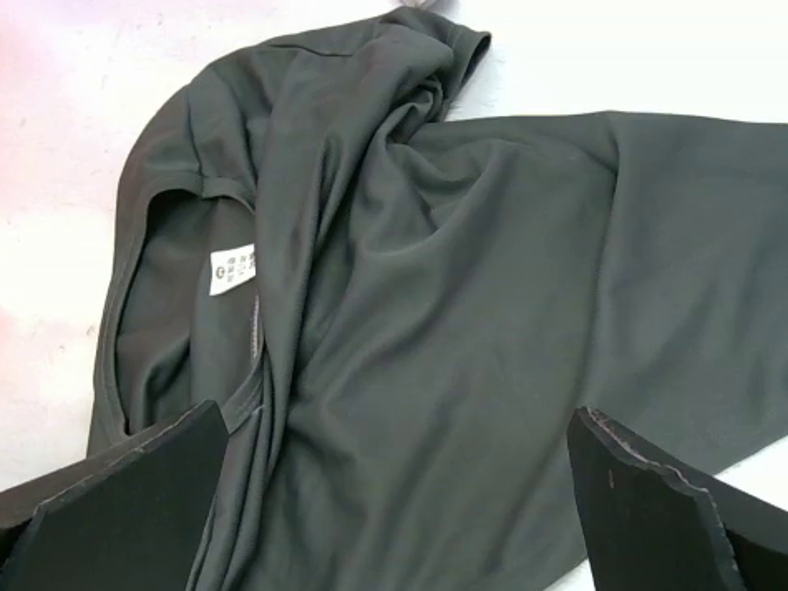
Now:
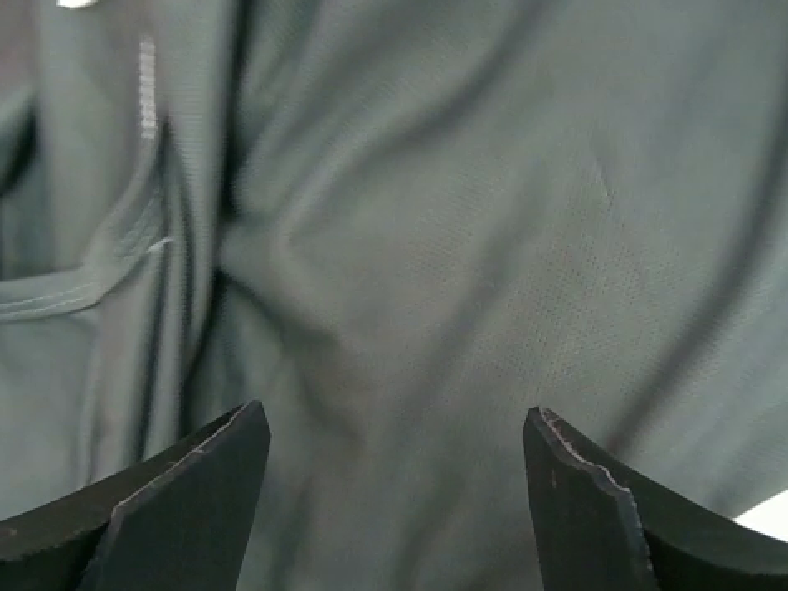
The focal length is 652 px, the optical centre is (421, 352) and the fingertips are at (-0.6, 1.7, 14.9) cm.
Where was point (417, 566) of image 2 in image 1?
out of view
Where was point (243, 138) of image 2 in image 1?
[304, 356]
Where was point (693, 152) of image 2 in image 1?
[545, 350]
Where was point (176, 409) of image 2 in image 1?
[258, 508]
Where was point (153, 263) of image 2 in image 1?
[253, 420]
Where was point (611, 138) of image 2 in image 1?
[502, 347]
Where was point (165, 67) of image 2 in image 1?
[265, 318]
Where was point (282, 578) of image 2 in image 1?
out of view
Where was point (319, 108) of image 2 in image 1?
[345, 338]
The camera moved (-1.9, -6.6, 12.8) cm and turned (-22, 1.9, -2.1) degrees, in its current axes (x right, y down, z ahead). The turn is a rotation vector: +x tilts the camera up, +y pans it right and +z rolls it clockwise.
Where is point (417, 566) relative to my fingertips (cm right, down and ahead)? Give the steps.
Same point in image 1: out of view, so can't triangulate
Estimated depth: about 18.3 cm
Right of the camera = (x - centre x) * depth / focal length = (417 - 421) * 18.3 / 652 = -0.1 cm
Down from the camera = (y - centre y) * depth / focal length = (566 - 352) * 18.3 / 652 = 6.0 cm
From the fingertips = (right, down, depth) - fingertips = (-0.1, 6.0, 18.3) - (-0.6, 1.7, 14.9) = (0.5, 4.3, 3.4) cm
If I closed now, would that point be between the fingertips? no
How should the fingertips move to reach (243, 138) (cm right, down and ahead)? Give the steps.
Same point in image 1: (304, 356)
Lens distortion: small
Without the rotation = (304, 356) rotated by (22, -1.9, 2.1) degrees = (276, 87)
Parallax in y = 87 - 138 = -51 px
Pixels from centre = 87 - 352 = -265 px
Depth = (focal length * move down - pixels from centre * move ahead) / parallax = (652 * (-6.6) - (-265) * 12.8) / (-51) = (-4303.2 - (-3392)) / (-51) = -911.2 / (-51) = 17.9 cm
Right of the camera = (x - centre x) * depth / focal length = (243 - 421) * 17.9 / 652 = -4.9 cm
Down from the camera = (y - centre y) * depth / focal length = (138 - 352) * 17.9 / 652 = -5.9 cm
From the fingertips = (right, down, depth) - fingertips = (-4.9, -5.9, 17.9) - (-0.6, 1.7, 14.9) = (-4.3, -7.6, 3.0) cm
If I closed now, would that point be between the fingertips? no
